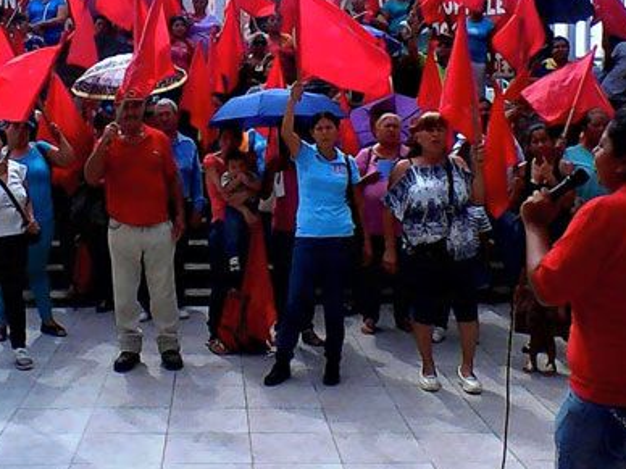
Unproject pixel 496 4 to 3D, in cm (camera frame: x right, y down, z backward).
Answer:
(251, -316, -1429)

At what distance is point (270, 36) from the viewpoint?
1120cm

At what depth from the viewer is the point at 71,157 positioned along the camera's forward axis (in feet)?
25.0

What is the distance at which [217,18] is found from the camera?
14.6m

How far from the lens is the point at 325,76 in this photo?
6444mm

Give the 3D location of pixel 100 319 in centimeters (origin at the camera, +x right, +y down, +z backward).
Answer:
(-183, 74, -886)

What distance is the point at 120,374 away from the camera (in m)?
7.12

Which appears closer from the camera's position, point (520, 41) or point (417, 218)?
point (417, 218)

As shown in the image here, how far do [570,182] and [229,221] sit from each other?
4735mm

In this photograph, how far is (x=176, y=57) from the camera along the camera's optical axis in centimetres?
1136

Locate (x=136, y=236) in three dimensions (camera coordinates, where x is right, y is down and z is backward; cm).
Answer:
(-122, 1, -710)

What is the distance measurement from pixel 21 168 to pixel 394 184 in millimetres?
2754

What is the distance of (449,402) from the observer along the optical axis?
6.63 metres

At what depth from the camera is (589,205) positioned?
3.00m

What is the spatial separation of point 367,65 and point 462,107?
650 millimetres

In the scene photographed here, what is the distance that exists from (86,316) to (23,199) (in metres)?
2.00

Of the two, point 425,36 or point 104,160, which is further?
point 425,36

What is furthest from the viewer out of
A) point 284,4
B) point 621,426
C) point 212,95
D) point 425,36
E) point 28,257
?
point 425,36

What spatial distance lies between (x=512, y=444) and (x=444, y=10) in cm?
898

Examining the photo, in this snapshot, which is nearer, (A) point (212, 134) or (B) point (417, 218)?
(B) point (417, 218)

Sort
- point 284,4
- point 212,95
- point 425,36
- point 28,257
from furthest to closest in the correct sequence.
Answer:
point 425,36 > point 212,95 > point 28,257 > point 284,4

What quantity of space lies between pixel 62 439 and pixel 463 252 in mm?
2742

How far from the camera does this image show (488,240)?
790 cm
